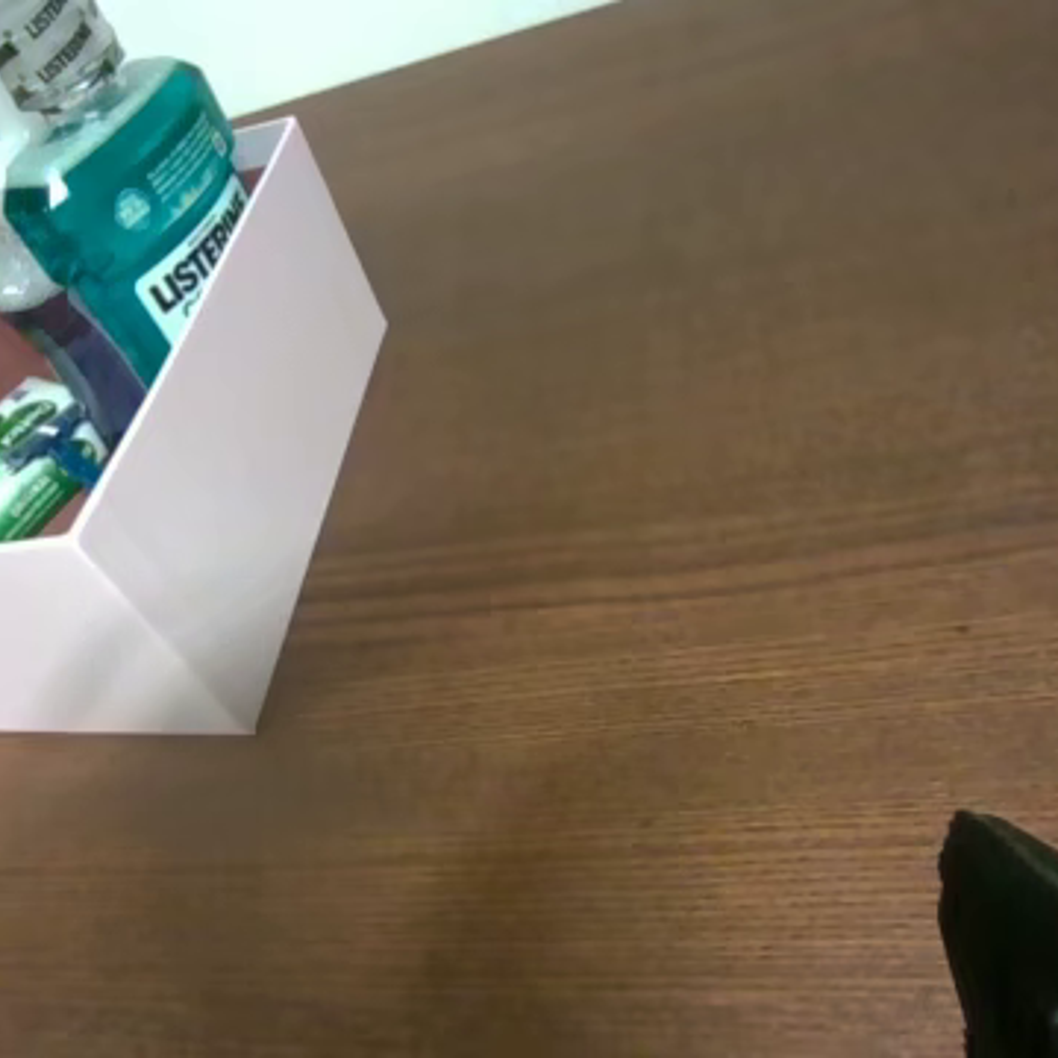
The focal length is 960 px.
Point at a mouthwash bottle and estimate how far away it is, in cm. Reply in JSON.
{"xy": [127, 201], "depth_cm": 26.6}
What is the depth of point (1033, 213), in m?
0.321
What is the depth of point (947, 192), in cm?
34.2
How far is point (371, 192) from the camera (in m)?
0.482
